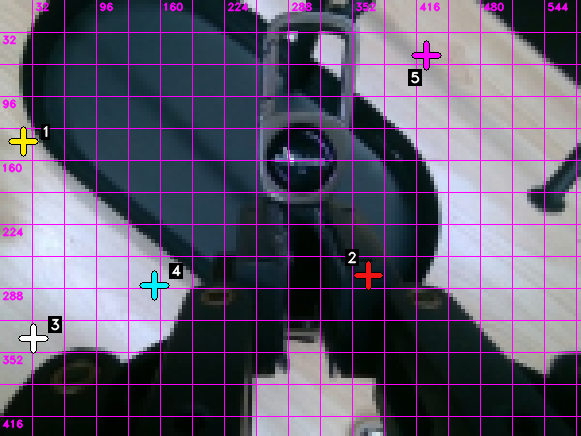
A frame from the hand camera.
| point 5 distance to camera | 308 millimetres |
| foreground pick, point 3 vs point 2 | Point 2 |
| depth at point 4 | 276 millimetres |
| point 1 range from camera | 270 millimetres |
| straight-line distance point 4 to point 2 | 229 millimetres |
